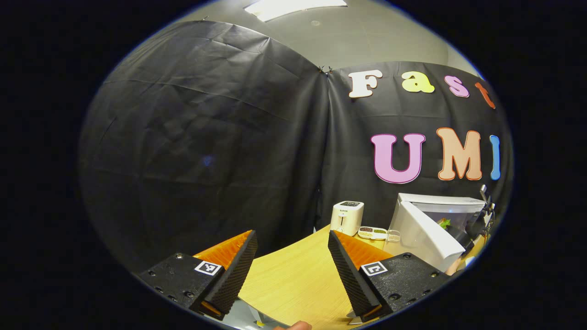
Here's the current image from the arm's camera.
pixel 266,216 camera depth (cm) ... 61.7
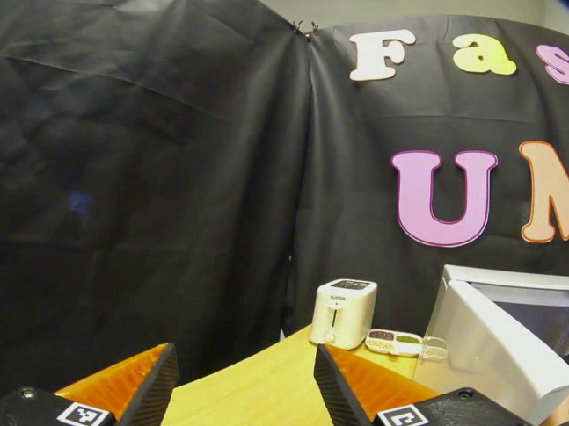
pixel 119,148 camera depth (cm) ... 46.5
